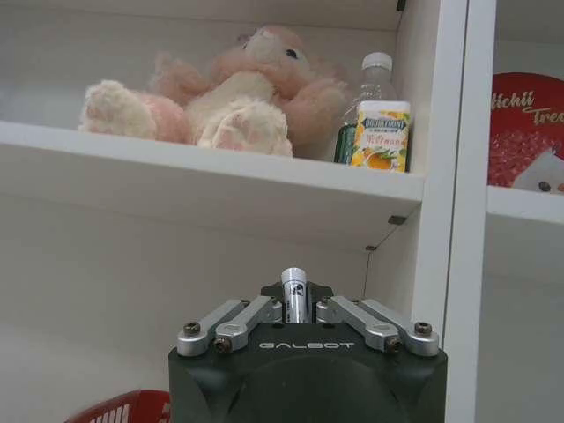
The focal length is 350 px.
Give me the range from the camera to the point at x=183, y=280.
Approximately 461 mm.

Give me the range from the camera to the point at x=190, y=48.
Approximately 555 mm.

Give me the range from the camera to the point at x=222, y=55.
Approximately 444 mm.

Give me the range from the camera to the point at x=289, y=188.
Approximately 239 mm.

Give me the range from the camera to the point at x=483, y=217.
Approximately 208 mm.

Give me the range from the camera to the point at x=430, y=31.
Approximately 269 mm.

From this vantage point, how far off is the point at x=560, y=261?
Approximately 288 mm.

